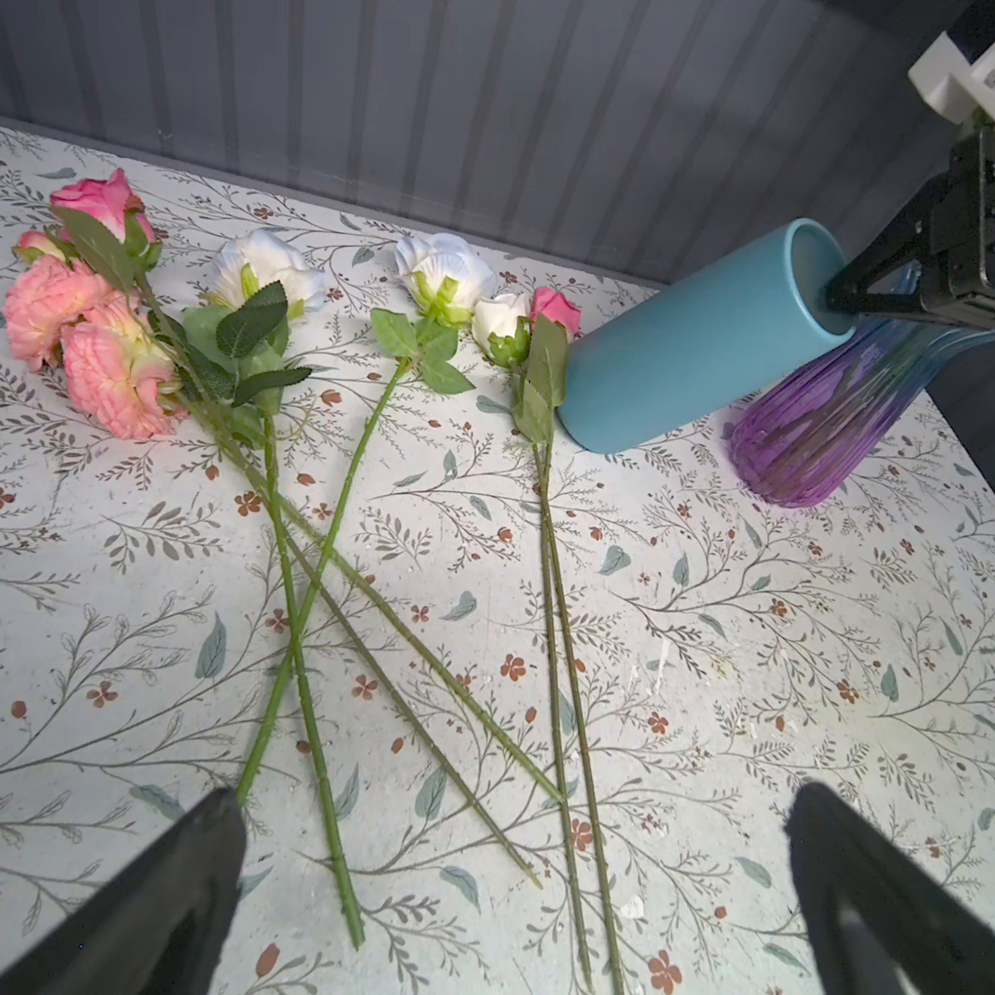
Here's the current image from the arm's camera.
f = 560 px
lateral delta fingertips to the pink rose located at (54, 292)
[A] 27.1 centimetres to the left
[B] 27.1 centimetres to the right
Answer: [A] 27.1 centimetres to the left
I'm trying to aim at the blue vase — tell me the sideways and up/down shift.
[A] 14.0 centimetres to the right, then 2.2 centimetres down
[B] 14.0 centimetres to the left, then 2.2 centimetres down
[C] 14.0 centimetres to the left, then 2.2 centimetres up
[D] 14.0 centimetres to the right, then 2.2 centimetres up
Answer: [D] 14.0 centimetres to the right, then 2.2 centimetres up
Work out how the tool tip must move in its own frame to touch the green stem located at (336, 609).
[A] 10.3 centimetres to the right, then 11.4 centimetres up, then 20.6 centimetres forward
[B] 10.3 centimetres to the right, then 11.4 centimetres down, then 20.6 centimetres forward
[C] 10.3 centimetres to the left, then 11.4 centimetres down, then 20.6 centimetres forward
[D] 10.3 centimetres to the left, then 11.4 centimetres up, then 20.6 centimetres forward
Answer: [C] 10.3 centimetres to the left, then 11.4 centimetres down, then 20.6 centimetres forward
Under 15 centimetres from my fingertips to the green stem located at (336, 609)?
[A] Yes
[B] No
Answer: [B] No
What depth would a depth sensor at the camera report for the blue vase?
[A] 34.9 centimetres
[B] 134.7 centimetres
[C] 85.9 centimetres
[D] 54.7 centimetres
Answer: [A] 34.9 centimetres
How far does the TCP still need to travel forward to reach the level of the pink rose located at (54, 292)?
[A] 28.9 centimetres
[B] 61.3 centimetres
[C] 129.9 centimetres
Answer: [A] 28.9 centimetres
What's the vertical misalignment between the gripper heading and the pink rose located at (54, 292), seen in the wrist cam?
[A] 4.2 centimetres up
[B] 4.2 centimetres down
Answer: [A] 4.2 centimetres up
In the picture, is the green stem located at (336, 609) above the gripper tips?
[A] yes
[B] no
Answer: [A] yes
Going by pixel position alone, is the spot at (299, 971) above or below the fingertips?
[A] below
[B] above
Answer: [A] below
